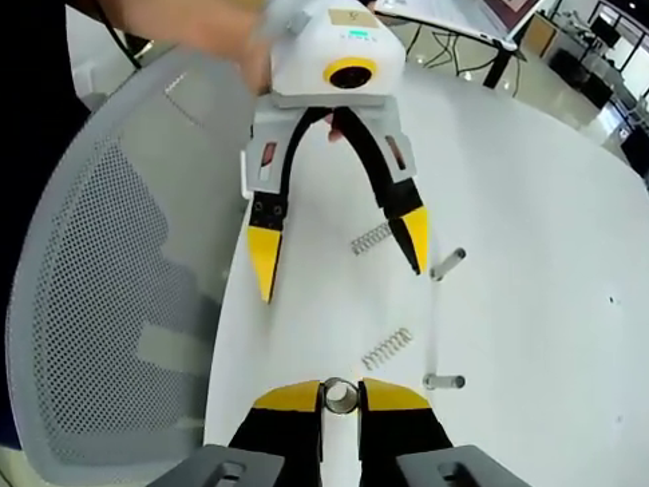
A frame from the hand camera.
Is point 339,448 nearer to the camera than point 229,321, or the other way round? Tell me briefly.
Comparing point 229,321 with point 339,448, the nearer to the camera is point 339,448.
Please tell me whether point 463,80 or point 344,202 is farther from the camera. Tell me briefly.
Between point 463,80 and point 344,202, the object deeper in the scene is point 463,80.
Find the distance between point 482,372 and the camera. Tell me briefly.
Measured from the camera, point 482,372 is 9.4 in away.
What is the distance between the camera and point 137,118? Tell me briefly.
The depth of point 137,118 is 7.7 in.
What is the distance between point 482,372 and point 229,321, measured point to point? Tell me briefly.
The vector from point 482,372 to point 229,321 has a length of 10.2 in.
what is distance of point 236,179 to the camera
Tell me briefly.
The distance between the lens and point 236,179 is 12.9 in.
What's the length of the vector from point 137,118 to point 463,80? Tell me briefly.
The vector from point 137,118 to point 463,80 has a length of 24.4 in.
